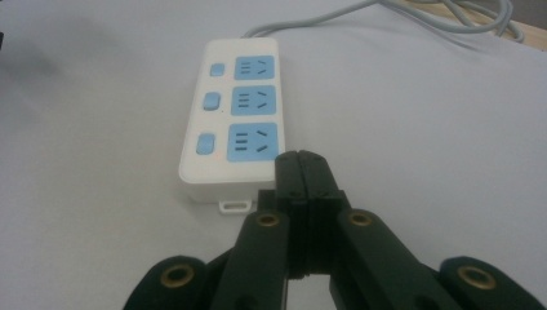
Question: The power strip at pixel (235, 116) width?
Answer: 7.5 cm

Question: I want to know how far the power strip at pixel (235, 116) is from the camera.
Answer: 21.0 cm

